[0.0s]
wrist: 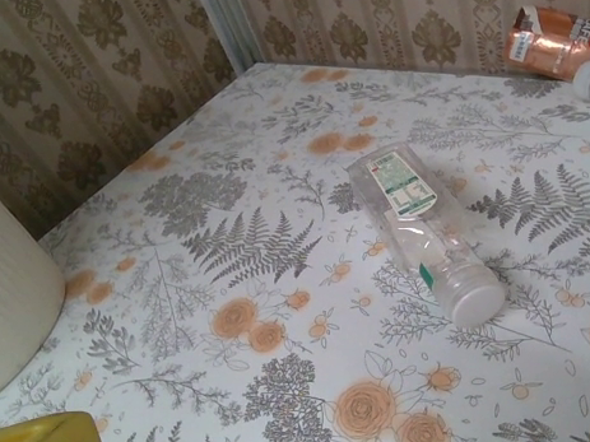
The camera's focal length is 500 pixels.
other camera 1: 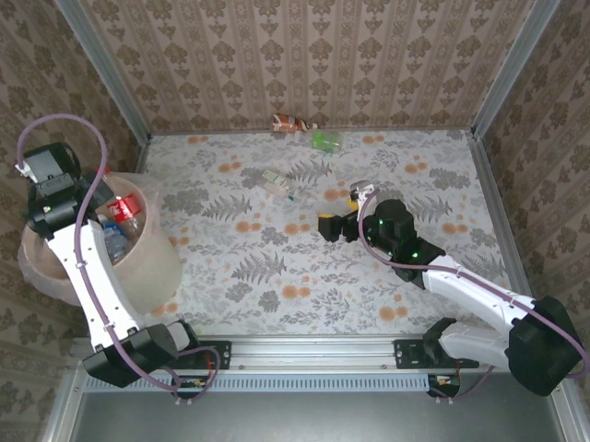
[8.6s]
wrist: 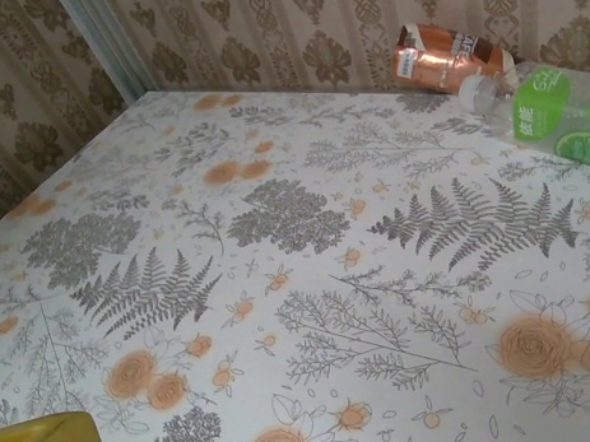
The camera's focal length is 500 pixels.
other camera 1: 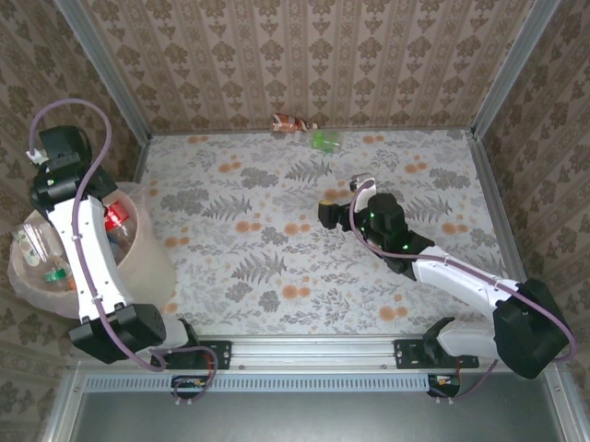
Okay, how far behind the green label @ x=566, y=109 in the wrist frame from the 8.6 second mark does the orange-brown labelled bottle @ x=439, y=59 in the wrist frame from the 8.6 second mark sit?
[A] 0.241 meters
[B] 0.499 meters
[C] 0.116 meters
C
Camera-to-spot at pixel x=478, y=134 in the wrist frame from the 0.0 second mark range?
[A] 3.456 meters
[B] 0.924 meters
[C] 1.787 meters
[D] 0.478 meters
D
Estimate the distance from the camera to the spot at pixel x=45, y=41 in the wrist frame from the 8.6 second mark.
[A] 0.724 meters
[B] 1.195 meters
A
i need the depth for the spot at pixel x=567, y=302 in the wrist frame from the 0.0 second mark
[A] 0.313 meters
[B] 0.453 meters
A
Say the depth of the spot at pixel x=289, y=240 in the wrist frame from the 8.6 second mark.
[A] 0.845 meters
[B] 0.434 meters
B
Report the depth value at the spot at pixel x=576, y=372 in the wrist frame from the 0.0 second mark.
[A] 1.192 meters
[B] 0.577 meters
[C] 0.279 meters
C
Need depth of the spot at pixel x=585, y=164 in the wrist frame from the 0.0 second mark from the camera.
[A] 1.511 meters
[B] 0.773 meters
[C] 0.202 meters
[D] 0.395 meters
D
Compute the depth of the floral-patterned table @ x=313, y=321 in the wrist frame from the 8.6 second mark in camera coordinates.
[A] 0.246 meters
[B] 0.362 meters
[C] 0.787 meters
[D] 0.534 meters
B
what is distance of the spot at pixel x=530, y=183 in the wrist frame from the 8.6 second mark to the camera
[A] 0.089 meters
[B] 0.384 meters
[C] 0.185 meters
B
